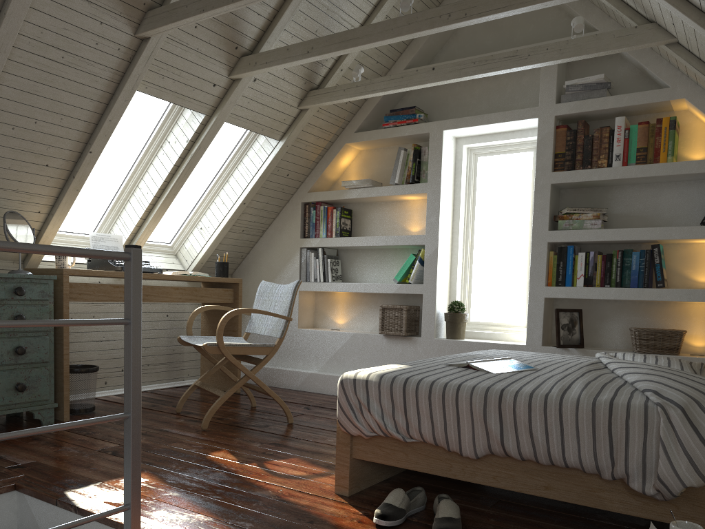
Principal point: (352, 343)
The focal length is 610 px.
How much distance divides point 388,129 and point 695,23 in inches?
85.5

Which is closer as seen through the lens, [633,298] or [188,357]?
[633,298]

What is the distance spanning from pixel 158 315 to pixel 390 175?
1925 mm

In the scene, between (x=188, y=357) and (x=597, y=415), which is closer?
(x=597, y=415)

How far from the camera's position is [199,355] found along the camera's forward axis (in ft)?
15.3

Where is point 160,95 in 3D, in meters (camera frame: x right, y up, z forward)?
(-0.99, 1.28, 3.14)

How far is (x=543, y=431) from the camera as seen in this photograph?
1704mm

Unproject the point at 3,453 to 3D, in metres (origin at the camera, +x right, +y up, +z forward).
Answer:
(-1.47, -0.46, 2.55)

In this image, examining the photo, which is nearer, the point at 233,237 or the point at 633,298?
the point at 633,298

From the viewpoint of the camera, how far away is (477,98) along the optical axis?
391cm

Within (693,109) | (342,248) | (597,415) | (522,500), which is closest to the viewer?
(597,415)

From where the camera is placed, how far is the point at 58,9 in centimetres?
252

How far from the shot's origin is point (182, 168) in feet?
11.8

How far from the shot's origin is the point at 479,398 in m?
1.81

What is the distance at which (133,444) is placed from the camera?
1.61 m

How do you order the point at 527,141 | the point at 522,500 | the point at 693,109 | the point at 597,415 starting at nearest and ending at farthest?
the point at 597,415 < the point at 522,500 < the point at 693,109 < the point at 527,141

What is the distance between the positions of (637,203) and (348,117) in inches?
77.0

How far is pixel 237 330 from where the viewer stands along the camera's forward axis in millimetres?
4240

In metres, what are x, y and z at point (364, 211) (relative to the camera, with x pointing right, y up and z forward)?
(0.09, 0.96, 4.42)

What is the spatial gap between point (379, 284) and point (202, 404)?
4.66 ft

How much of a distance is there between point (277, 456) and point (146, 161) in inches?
83.2

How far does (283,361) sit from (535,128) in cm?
240

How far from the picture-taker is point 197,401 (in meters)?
3.92
